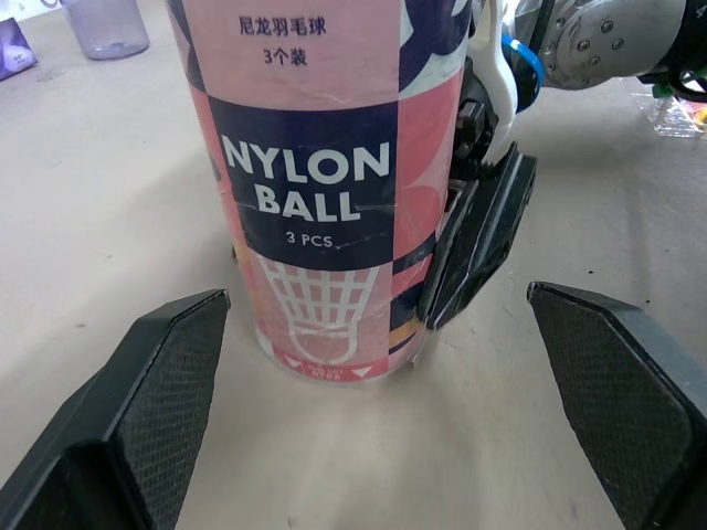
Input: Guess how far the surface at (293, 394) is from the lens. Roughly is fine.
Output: around 142 millimetres
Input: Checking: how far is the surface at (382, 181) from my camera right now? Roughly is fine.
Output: around 92 millimetres
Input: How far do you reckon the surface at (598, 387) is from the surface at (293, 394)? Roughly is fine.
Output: around 94 millimetres
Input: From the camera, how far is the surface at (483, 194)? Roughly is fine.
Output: around 129 millimetres
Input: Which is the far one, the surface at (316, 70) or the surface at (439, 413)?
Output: the surface at (439, 413)
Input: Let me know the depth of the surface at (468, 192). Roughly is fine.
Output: around 133 millimetres
